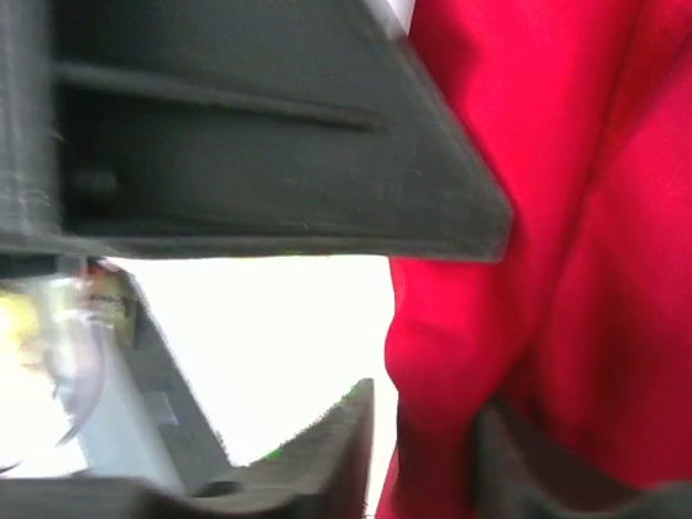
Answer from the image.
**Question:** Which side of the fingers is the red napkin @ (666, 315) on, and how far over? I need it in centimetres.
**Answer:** right by 5.0 centimeters

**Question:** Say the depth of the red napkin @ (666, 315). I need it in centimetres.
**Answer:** around 10.7 centimeters

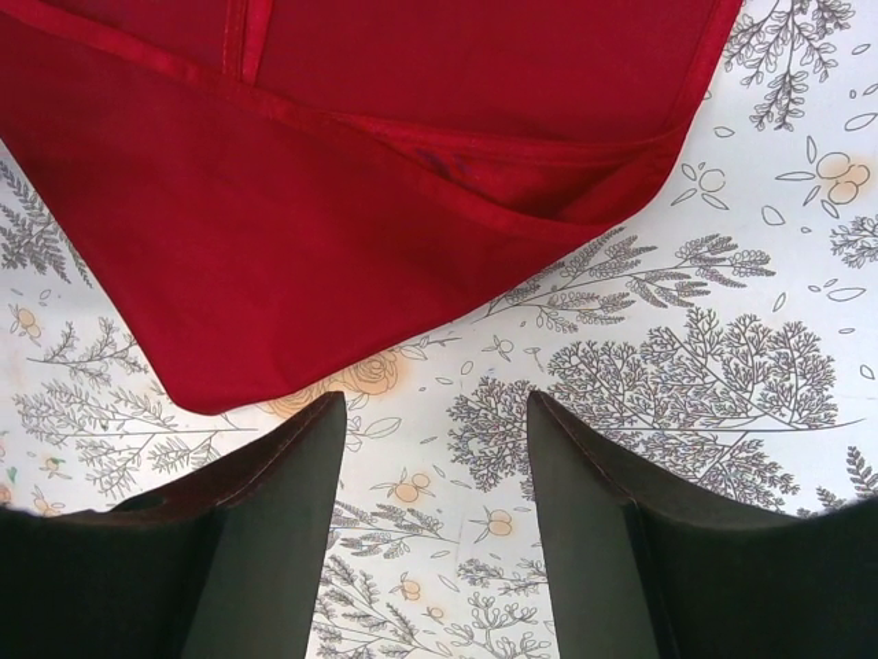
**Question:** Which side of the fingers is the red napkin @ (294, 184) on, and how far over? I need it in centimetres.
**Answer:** left by 5.8 centimeters

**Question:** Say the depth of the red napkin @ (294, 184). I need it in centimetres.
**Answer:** around 21.9 centimeters

